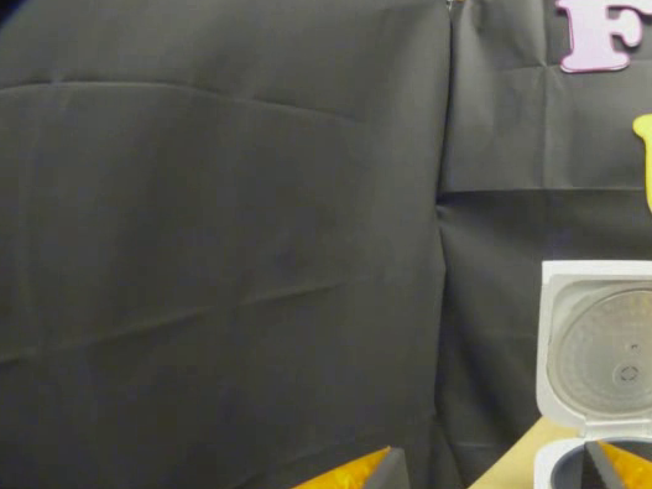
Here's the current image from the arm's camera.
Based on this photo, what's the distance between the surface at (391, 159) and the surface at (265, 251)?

0.431 m.

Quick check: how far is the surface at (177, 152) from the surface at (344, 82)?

0.455 m.

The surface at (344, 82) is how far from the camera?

0.908 m.

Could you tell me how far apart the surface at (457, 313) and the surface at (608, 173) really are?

0.599 m.

